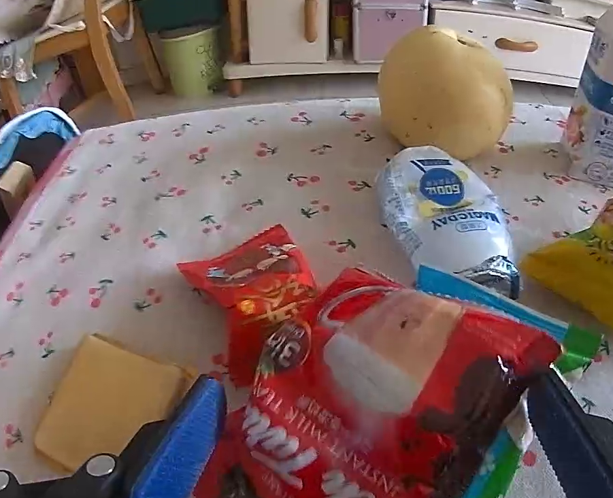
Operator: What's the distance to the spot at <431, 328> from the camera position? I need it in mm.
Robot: 107 mm
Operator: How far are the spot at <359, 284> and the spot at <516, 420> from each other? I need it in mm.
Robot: 64 mm
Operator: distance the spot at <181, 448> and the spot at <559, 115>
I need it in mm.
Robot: 328 mm
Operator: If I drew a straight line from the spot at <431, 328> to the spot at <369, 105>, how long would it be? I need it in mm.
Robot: 224 mm
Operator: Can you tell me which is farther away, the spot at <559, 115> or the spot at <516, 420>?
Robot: the spot at <559, 115>
